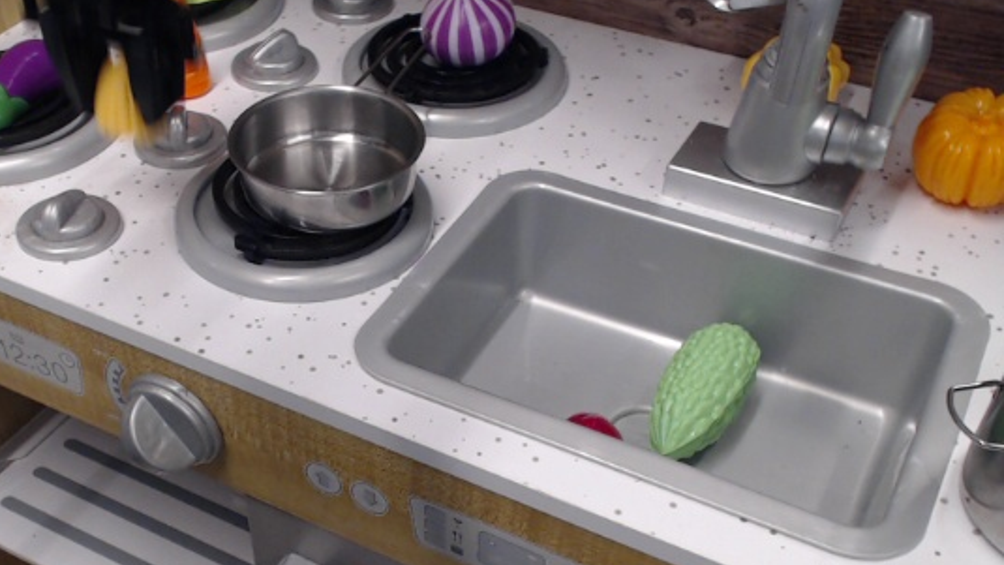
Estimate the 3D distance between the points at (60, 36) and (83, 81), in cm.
3.0
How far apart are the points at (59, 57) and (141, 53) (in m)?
0.054
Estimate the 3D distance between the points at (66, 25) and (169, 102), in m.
0.060
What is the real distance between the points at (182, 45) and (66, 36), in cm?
6.5
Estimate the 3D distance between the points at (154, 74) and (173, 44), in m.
0.018
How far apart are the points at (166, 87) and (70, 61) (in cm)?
4.8
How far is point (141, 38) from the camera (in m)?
0.541
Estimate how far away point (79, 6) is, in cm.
53.9
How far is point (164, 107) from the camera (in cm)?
58.2
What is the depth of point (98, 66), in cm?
59.2
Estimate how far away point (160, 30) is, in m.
0.544
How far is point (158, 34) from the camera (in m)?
0.543
